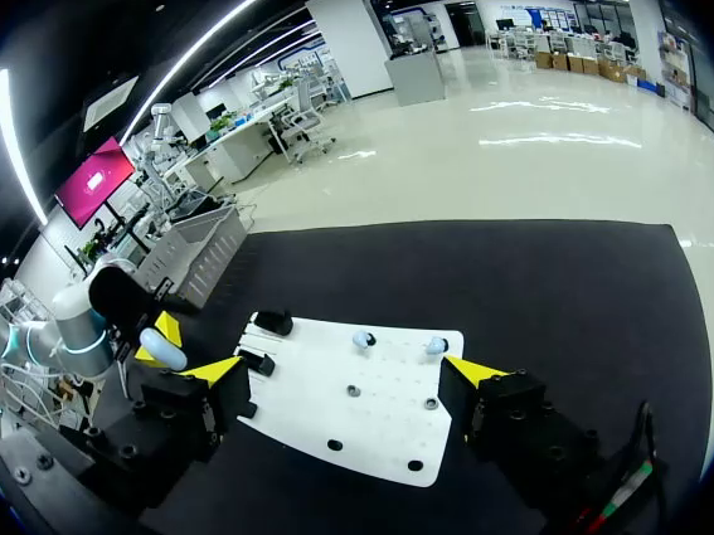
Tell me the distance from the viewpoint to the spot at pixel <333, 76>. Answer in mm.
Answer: Roughly 4236 mm
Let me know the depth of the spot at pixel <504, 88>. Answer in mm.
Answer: Roughly 2730 mm
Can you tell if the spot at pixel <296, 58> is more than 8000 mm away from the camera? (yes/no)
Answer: No
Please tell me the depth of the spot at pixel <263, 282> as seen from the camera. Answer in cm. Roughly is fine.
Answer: Roughly 43 cm
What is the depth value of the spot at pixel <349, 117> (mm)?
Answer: Roughly 3817 mm
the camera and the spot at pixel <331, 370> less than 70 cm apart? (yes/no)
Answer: Yes
